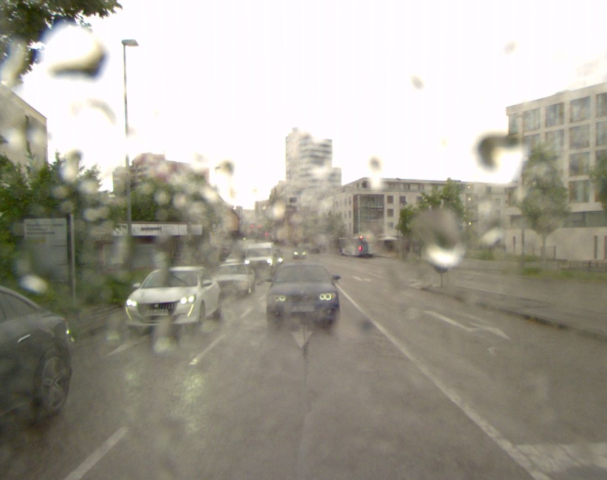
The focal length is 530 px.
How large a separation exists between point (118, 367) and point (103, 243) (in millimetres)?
29952

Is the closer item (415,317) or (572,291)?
(415,317)

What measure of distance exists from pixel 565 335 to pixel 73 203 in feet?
46.3

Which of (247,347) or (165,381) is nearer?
(165,381)

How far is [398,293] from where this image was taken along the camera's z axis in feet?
65.4

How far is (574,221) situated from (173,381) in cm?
6757

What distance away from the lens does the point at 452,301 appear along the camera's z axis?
53.9 feet

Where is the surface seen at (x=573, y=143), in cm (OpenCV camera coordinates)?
(3299, -1160, 6462)

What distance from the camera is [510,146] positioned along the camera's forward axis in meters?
72.2

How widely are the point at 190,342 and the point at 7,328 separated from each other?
6337 mm

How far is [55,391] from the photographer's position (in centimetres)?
547

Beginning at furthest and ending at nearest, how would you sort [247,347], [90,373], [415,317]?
[415,317] → [247,347] → [90,373]

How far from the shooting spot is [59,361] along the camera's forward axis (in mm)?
5569

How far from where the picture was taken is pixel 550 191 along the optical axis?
3055 centimetres

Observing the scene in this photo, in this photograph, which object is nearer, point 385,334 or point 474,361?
point 474,361

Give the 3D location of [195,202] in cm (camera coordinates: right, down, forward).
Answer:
(-1338, -445, 6559)

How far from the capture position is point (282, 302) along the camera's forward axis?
12.0 metres

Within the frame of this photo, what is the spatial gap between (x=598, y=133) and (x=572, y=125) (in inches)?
141

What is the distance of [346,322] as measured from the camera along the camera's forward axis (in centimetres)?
1243

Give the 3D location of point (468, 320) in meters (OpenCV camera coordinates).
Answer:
(3.83, 1.87, 12.06)

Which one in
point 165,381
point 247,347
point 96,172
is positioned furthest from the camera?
point 96,172

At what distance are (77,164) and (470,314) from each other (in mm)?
13114

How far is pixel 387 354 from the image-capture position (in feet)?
27.6
